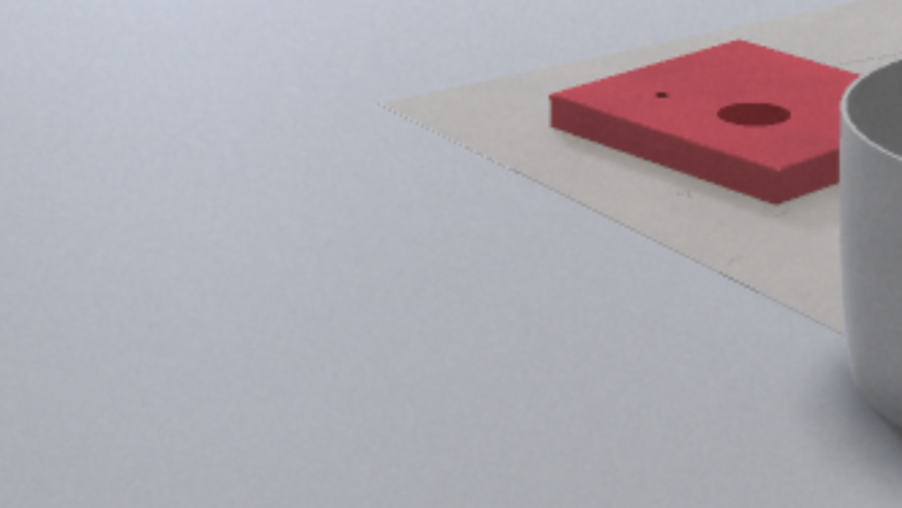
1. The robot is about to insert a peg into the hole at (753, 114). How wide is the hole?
Approx. 22mm
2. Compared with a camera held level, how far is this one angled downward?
Approx. 22°
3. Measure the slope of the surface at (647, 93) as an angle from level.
Approx. 1°
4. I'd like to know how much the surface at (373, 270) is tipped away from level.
Approx. 0°
